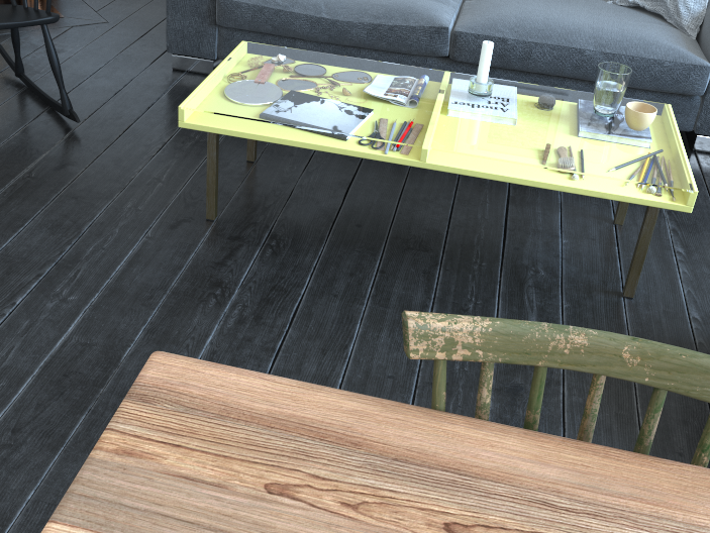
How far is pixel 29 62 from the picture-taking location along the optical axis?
144 inches

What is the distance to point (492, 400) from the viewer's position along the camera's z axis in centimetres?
216

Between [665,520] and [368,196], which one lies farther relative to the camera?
[368,196]

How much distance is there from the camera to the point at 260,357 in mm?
2205

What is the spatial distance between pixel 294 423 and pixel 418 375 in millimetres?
1265

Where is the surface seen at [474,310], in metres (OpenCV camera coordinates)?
(0.32, 0.12, 2.46)

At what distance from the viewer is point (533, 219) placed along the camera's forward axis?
9.57 ft

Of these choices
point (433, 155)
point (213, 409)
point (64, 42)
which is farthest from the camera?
point (64, 42)

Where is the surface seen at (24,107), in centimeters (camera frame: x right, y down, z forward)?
(-125, -60, 328)

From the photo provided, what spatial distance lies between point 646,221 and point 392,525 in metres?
1.76

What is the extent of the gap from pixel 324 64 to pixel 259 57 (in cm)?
115

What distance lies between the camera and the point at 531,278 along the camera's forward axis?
2.63 metres

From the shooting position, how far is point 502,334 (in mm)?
1027

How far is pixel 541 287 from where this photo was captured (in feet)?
8.50

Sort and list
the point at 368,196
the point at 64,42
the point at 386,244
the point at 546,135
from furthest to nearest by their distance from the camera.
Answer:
the point at 546,135
the point at 64,42
the point at 368,196
the point at 386,244

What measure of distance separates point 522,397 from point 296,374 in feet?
1.79

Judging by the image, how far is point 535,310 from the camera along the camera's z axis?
249 centimetres

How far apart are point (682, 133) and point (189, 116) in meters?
2.12

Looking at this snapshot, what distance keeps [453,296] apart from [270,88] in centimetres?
984

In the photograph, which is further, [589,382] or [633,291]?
[633,291]

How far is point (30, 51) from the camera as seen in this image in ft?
12.3

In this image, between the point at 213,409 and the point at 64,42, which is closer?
the point at 213,409

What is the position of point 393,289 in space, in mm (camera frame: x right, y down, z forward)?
(106, 62, 2511)
